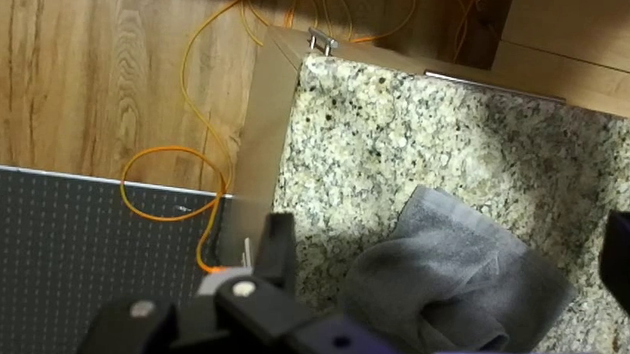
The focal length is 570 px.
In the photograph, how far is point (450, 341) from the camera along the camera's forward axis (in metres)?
0.629

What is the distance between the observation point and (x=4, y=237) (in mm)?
1469

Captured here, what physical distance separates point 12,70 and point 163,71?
332 mm

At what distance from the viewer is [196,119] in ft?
4.793

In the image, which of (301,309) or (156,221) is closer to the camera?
(301,309)

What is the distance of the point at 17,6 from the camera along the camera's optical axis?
1.305m

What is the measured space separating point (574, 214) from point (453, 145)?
18.8 cm

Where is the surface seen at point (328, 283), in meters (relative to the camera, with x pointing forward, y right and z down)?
(0.672, 0.017, 0.127)

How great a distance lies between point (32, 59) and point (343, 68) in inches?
40.26

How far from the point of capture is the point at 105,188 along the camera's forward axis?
58.03 inches

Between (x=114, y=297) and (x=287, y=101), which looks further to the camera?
(x=114, y=297)

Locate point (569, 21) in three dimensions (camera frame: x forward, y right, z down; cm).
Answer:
(118.2, 54.1, -33.2)

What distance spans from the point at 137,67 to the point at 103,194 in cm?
33.9

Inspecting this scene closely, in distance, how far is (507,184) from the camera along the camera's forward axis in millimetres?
670

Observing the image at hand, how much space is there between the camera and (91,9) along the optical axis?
1333mm

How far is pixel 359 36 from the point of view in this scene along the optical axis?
1.471 metres

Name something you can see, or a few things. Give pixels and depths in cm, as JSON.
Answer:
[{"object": "speckled stone counter", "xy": [373, 148], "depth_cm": 63.1}]

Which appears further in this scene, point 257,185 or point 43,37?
point 43,37
